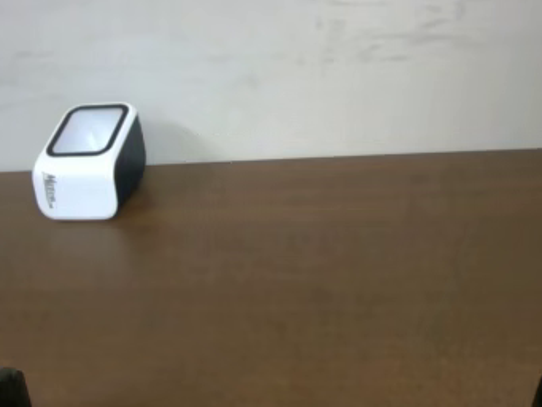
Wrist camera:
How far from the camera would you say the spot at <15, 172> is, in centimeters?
I'd say 68.1 centimeters.
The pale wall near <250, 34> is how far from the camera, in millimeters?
I'd say 572 millimeters.
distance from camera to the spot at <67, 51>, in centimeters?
Roughly 60.3 centimeters from the viewpoint.
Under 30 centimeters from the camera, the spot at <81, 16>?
No.
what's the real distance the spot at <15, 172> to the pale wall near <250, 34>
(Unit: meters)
I get 0.363 meters.
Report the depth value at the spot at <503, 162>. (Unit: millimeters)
Somewhere near 576 millimeters.
